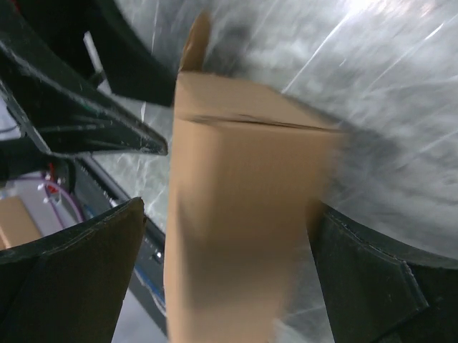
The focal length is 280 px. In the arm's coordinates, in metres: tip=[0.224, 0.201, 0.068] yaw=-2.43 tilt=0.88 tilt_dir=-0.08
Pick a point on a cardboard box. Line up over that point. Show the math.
Cardboard box: at (250, 164)
Going straight down, the gripper lands at: (282, 178)
Offset right in the picture ≈ 0.032 m, ignoring height (the point only appears left of the landing spot because of the viewpoint)
Offset up in the picture ≈ 0.031 m
Picture right, in the arm's axes = (cos(yaw), sin(yaw)) = (cos(-2.43), sin(-2.43)) = (-0.757, -0.653)
Picture up, in the arm's axes = (-sin(yaw), cos(yaw)) = (0.653, -0.757)
Move = offset right × picture right + offset up × picture up = 0.032 × (-0.757, -0.653) + 0.031 × (0.653, -0.757) = (-0.004, -0.044) m
Target = tip + move = (0.224, 0.201) + (-0.004, -0.044) = (0.220, 0.157) m
Distance to move = √((-0.004)² + (-0.044)²) = 0.044 m
Already lined up (within 0.02 m)? 0.044 ≥ 0.02, so no
